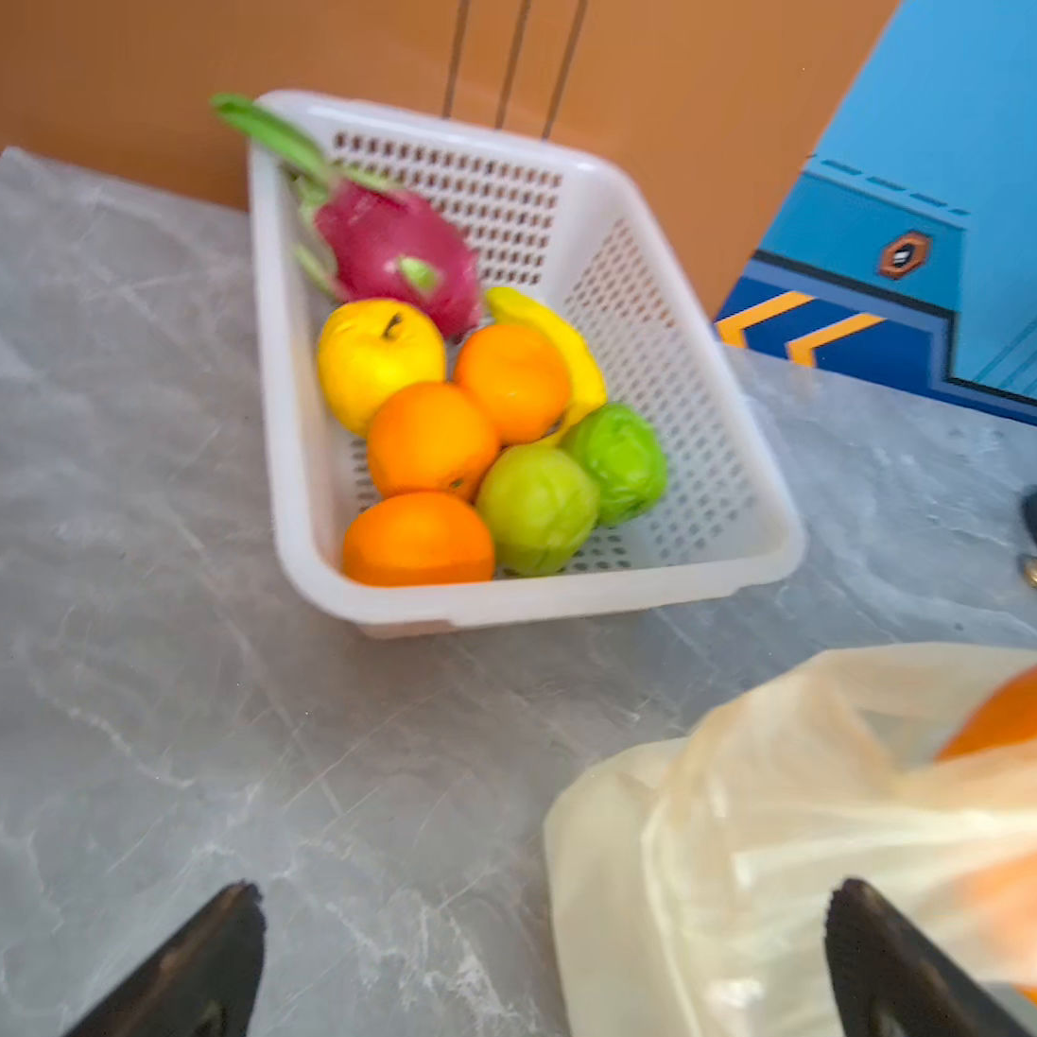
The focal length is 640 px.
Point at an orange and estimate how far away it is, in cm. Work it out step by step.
Pixel: (509, 371)
Endpoints: (479, 330), (552, 426)
Size in pixels = sqrt((552 - 479)**2 + (426 - 330)**2) = 121 px
Physical size ~ 7.4 cm
Distance from the camera = focal length * physical size / size in pixels = 640 * 7.4 / 121 = 39.1 cm
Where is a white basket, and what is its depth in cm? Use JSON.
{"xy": [561, 226], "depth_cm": 49.6}
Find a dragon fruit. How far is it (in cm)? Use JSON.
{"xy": [396, 253], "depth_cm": 38.4}
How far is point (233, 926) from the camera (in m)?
0.087
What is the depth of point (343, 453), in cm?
39.3
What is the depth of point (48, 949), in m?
0.243
